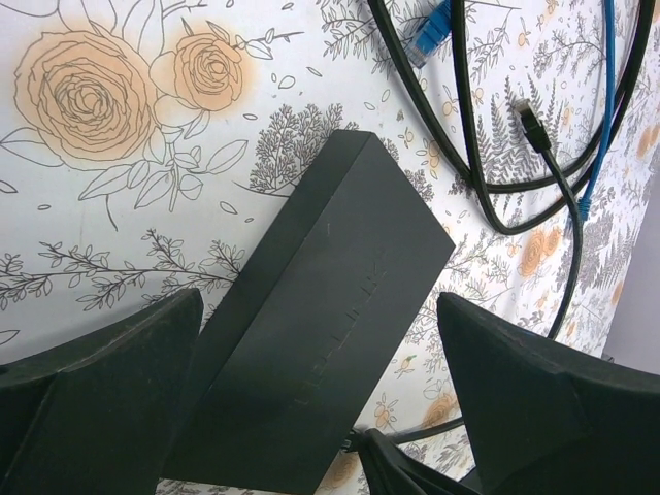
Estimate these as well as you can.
what is distance of pixel 447,403 to the camera
In millimeters, please. Return JSON.
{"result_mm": 340}
Which one is more distant from the lens: pixel 523,275 or pixel 77,200? Return JSON.
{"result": "pixel 523,275"}
Along the viewing direction, how far away is pixel 447,305 in millimeters? Return JSON.
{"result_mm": 138}
Measure the straight-line distance from pixel 447,305 to pixel 137,100. In millimeters, please. Return JSON.
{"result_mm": 124}
What's the depth of pixel 618,99 in this frame in millimeters? Return JSON.
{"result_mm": 387}
I want the one farther from the camera, pixel 273,343 or pixel 137,100. Return JSON.
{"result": "pixel 273,343"}
